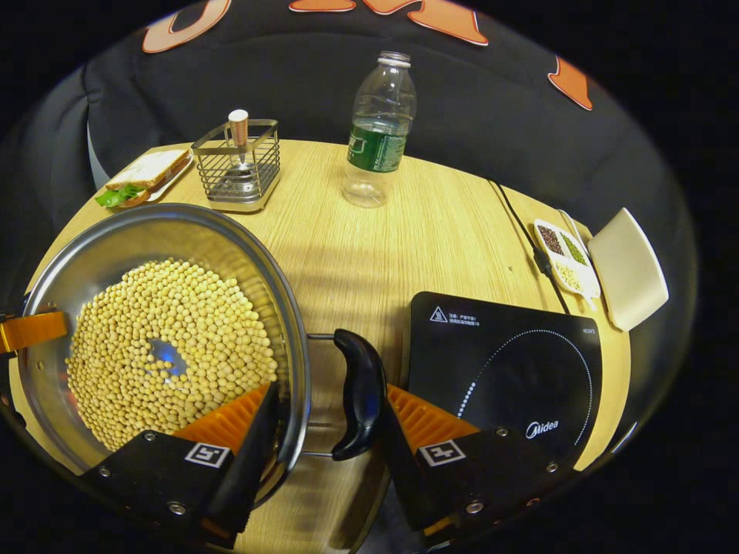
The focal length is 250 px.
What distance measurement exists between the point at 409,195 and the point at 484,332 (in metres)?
0.231

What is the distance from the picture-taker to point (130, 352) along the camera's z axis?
0.368ft

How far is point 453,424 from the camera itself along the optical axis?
8.7 cm

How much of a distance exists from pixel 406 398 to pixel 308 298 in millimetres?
119

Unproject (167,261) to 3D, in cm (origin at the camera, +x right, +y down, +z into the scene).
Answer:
(-16.6, -1.6, 15.4)

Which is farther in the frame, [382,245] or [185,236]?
[382,245]

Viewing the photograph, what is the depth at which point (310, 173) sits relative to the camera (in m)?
0.310

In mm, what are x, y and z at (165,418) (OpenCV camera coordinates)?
(-131, 111, 94)

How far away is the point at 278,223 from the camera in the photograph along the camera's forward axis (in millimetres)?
239

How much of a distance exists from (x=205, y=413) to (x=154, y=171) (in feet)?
1.139

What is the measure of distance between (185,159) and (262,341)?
1.189 feet

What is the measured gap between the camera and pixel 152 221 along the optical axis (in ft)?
0.406

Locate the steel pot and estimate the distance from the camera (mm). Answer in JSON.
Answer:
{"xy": [159, 338], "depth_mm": 130}

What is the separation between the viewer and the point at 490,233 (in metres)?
0.305

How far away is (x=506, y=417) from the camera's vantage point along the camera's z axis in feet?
0.409

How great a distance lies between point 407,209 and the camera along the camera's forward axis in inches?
11.58

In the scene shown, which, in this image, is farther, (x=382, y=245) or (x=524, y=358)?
(x=382, y=245)

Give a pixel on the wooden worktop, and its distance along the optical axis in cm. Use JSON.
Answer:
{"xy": [413, 231], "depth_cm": 27.1}

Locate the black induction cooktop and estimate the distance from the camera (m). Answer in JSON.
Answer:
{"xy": [506, 369], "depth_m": 0.146}
